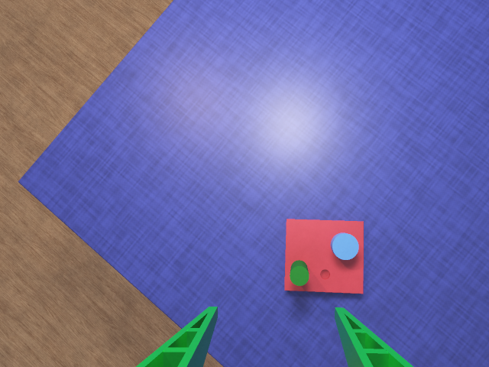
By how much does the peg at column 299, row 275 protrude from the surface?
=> 62 millimeters
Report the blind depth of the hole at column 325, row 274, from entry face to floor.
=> 6 millimeters
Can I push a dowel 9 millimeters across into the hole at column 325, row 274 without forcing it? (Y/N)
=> Y
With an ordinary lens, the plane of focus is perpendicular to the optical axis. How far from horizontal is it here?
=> 10°
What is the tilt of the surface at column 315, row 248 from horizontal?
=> 0°
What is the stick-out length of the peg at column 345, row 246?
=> 25 millimeters
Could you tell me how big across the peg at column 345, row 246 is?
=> 33 millimeters
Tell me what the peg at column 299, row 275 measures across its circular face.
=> 23 millimeters
